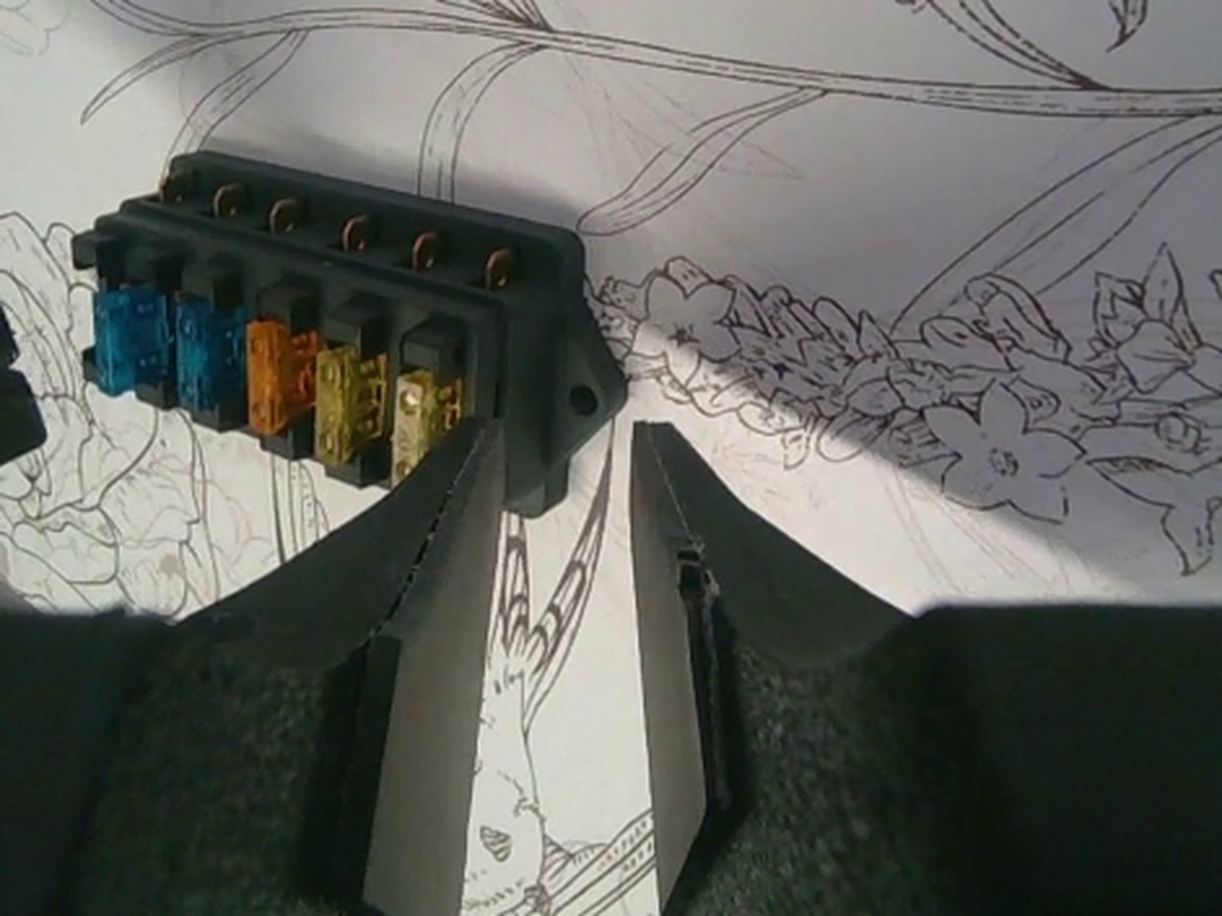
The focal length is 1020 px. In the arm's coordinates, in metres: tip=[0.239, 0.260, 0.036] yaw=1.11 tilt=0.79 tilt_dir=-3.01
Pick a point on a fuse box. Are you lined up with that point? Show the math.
Fuse box: at (320, 315)
Where the gripper would land, going straight down: (614, 398)
Error right in the picture ~ -0.048 m
Error up in the picture ~ 0.012 m
Picture right, in the arm's axes = (cos(yaw), sin(yaw)) = (cos(1.11), sin(1.11)) = (0.445, 0.896)
Picture up, in the arm's axes = (-sin(yaw), cos(yaw)) = (-0.896, 0.445)
Move = error right * picture right + error up * picture up = -0.048 * (0.445, 0.896) + 0.012 * (-0.896, 0.445) = (-0.032, -0.038) m
New position = tip + move = (0.239, 0.260) + (-0.032, -0.038) = (0.207, 0.222) m
Length of the move = sqrt((-0.032)**2 + (-0.038)**2) = 0.050 m
Lined up (within 0.02 m)? 0.050 >= 0.02, so no
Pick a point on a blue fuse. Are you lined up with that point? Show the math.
Blue fuse: at (131, 315)
Where the gripper would land, going straight down: (614, 398)
Error right in the picture ~ -0.085 m
Error up in the picture ~ 0.009 m
Picture right, in the arm's axes = (cos(yaw), sin(yaw)) = (cos(1.11), sin(1.11)) = (0.445, 0.896)
Picture up, in the arm's axes = (-sin(yaw), cos(yaw)) = (-0.896, 0.445)
Move = error right * picture right + error up * picture up = -0.085 * (0.445, 0.896) + 0.009 * (-0.896, 0.445) = (-0.046, -0.072) m
New position = tip + move = (0.239, 0.260) + (-0.046, -0.072) = (0.193, 0.188) m
Length of the move = sqrt((-0.046)**2 + (-0.072)**2) = 0.085 m
Lined up (within 0.02 m)? 0.085 >= 0.02, so no
